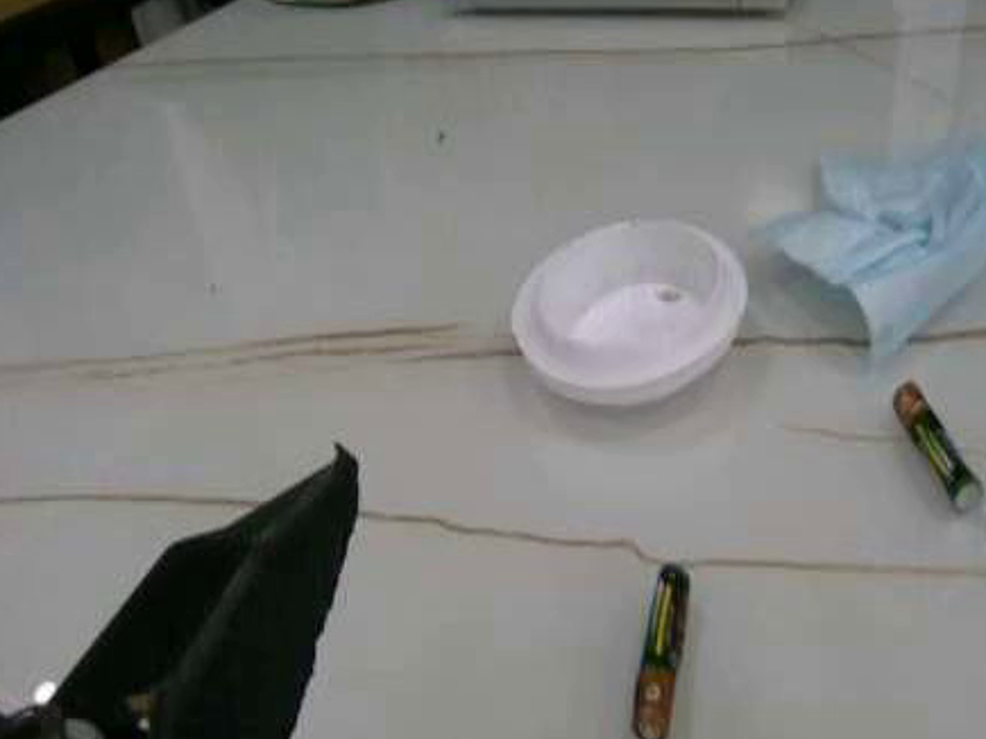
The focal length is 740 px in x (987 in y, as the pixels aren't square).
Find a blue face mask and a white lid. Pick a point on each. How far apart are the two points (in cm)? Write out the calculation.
Blue face mask: pixel (912, 227), depth ≈ 29.3 cm
White lid: pixel (626, 311), depth ≈ 31.2 cm
Difference in the image plane ≈ 11.6 cm
Depth difference = 31.2 - 29.3 = 1.9 cm
Distance = sqrt(difference in the image plane^2 + depth difference^2) = sqrt(11.6^2 + 1.9^2) = 11.8 cm
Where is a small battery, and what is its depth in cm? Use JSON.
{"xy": [923, 425], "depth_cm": 23.7}
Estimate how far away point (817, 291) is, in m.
0.31
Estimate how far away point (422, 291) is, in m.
0.35
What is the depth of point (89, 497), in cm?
29.0
